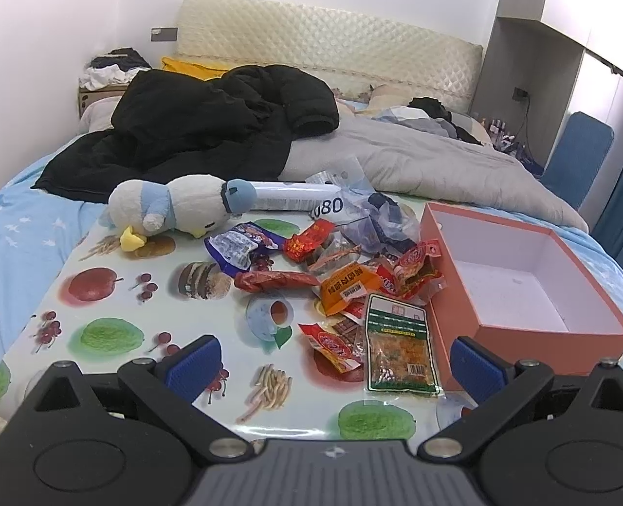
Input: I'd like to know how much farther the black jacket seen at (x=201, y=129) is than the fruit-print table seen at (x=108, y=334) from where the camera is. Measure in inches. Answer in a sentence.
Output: Along the optical axis, the black jacket seen at (x=201, y=129) lies beyond the fruit-print table seen at (x=108, y=334) by 13.8 inches.
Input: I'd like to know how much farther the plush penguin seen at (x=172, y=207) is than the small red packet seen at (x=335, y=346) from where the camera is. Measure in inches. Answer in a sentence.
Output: Along the optical axis, the plush penguin seen at (x=172, y=207) lies beyond the small red packet seen at (x=335, y=346) by 4.2 inches.
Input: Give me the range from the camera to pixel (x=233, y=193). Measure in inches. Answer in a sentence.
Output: In this image, the depth of pixel (x=233, y=193) is roughly 24.2 inches.
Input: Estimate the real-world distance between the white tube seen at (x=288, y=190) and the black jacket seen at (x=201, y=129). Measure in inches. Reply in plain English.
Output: Straight-line distance, the white tube seen at (x=288, y=190) to the black jacket seen at (x=201, y=129): 10.2 inches.
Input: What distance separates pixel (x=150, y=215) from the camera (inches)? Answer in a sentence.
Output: Pixel (x=150, y=215) appears at a camera distance of 21.9 inches.
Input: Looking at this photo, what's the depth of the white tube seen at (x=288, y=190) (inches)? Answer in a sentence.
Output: The z-distance from the camera to the white tube seen at (x=288, y=190) is 29.4 inches.
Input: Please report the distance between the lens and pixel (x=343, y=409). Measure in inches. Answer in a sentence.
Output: From the viewpoint of this photo, pixel (x=343, y=409) is 15.5 inches away.
